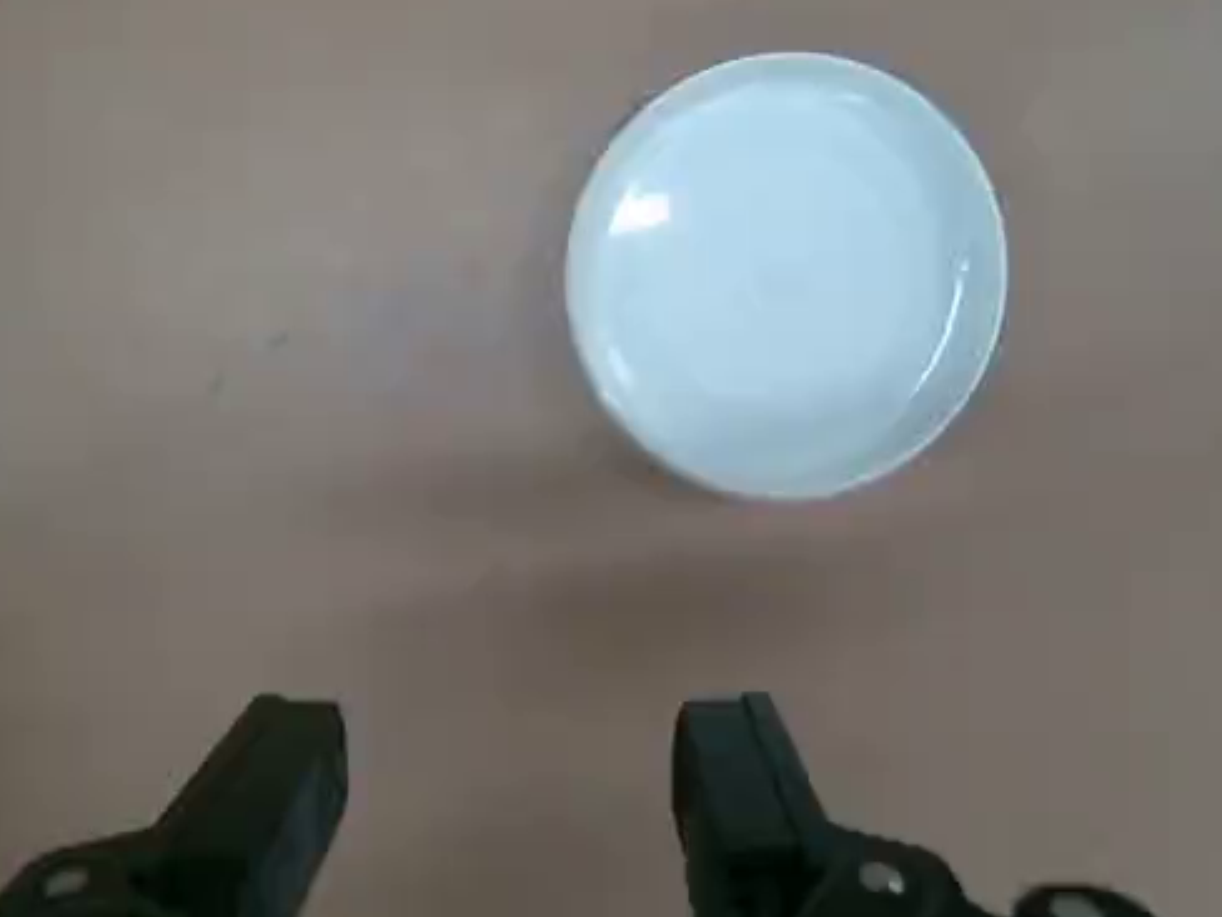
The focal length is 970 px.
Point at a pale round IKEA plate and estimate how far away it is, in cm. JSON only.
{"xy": [787, 254], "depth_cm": 41.7}
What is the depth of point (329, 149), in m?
0.407
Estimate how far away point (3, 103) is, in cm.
40.0
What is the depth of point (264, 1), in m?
0.400
